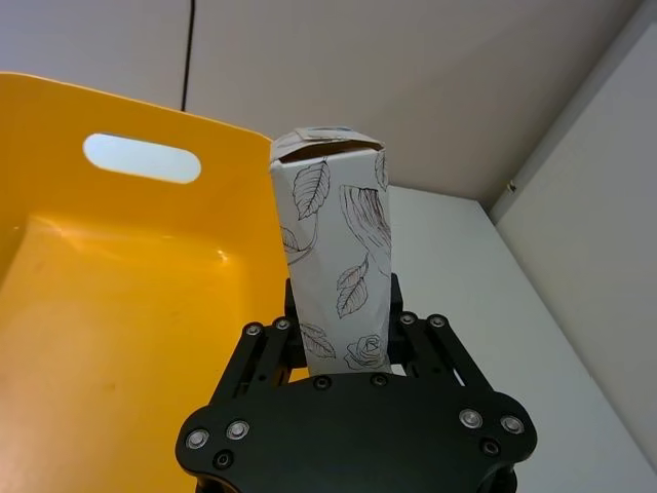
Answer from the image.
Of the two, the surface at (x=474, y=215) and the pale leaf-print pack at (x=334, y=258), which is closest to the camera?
The pale leaf-print pack at (x=334, y=258)
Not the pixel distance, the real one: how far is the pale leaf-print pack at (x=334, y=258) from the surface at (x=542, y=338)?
Around 15.9 inches
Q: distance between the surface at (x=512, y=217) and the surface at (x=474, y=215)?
Around 2.1 inches
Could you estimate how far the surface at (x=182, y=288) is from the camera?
Around 12.3 inches
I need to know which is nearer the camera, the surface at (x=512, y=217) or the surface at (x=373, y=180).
The surface at (x=373, y=180)
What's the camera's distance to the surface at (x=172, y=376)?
Around 10.4 inches
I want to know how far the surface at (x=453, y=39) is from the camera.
Around 17.1 inches
